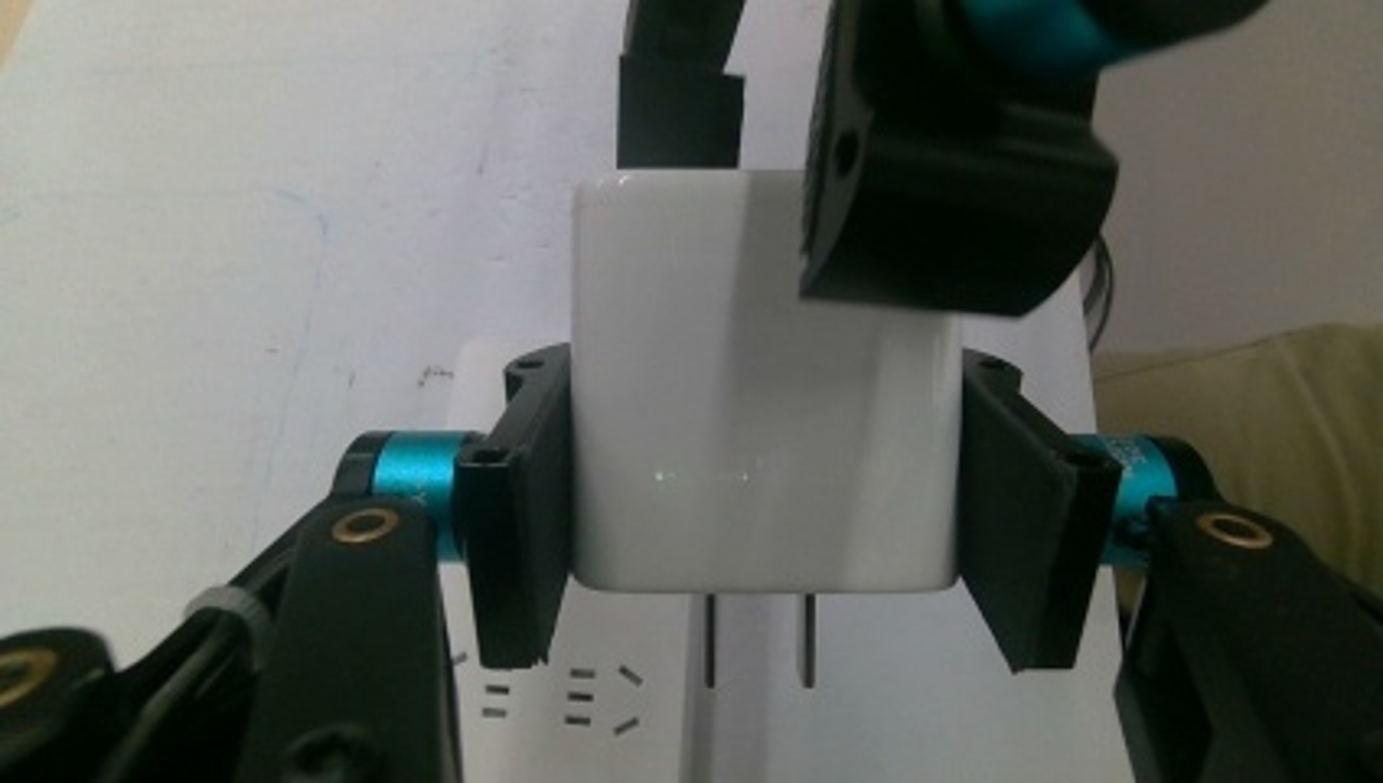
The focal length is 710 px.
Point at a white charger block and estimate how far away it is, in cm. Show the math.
Pixel: (764, 402)
Edge pixels: (764, 174), (764, 588)
Size in pixels = 588 − 174 = 414 px
Physical size ≈ 5.1 cm
Distance from the camera = focal length × physical size ÷ size in pixels = 710 × 5.1 ÷ 414 = 8.7 cm
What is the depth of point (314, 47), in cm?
33.6
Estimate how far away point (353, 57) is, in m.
0.330
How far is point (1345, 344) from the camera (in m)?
0.378
